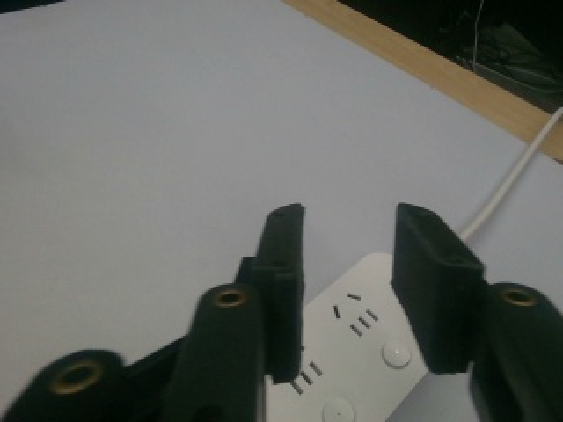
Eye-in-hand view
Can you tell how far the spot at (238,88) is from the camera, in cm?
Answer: Around 38.2 cm.
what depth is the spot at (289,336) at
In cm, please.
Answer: I'd estimate 7.5 cm.
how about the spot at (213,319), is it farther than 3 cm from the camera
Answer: Yes
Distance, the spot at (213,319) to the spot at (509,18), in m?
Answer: Looks like 1.907 m.
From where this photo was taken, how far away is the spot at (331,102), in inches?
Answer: About 14.6 in.
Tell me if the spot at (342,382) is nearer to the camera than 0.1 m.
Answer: No
